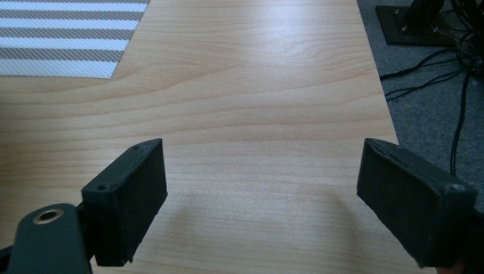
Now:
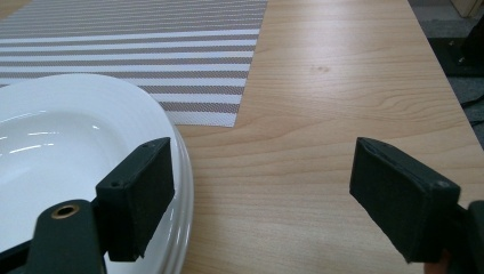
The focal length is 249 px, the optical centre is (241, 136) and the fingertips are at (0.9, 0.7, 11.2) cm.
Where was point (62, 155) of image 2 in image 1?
out of view
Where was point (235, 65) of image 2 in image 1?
[126, 5]
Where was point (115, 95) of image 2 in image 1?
out of view
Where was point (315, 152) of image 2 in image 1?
[203, 106]
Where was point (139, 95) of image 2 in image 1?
out of view
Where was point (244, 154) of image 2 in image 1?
[117, 111]
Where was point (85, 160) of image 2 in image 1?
out of view
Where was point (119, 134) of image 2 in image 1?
out of view
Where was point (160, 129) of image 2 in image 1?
out of view
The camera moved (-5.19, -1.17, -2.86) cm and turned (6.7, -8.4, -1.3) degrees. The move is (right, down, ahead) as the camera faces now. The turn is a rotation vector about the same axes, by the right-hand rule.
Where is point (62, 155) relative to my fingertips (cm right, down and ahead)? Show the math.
Same point in image 1: out of view, so can't triangulate
Depth by eye ≈ 16.5 cm
Right of the camera = (x − centre x) × depth / focal length = (62 − 241) × 16.5 / 249 = -11.9 cm
Down from the camera = (y − centre y) × depth / focal length = (155 − 136) × 16.5 / 249 = 1.3 cm
Offset = (right, down, depth) − fingertips = (-11.9, 1.3, 16.5) − (0.9, 0.7, 11.2) = (-12.8, 0.6, 5.3) cm
Between the fingers? no
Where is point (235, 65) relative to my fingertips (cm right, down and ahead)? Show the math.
Same point in image 1: (126, 5)
Lens distortion: small
Without the rotation = (126, 5) rotated by (-6.7, 8.4, 1.3) degrees = (175, 44)
Disparity in x = 175 − 235 = -60 px
Pixels from centre = 175 − 241 = -66 px
Depth = (focal length × move right − pixels from centre × move ahead) / disparity = (249 × (-5.19) − (-66) × (-2.86)) / (-60) = (-1292.31 − 188.76) / (-60) = -1481.07 / (-60) = 24.7 cm
Right of the camera = (x − centre x) × depth / focal length = (235 − 241) × 24.7 / 249 = -0.6 cm
Down from the camera = (y − centre y) × depth / focal length = (65 − 136) × 24.7 / 249 = -7.0 cm
Offset = (right, down, depth) − fingertips = (-0.6, -7.0, 24.7) − (0.9, 0.7, 11.2) = (-1.5, -7.7, 13.5) cm
Between the fingers? no
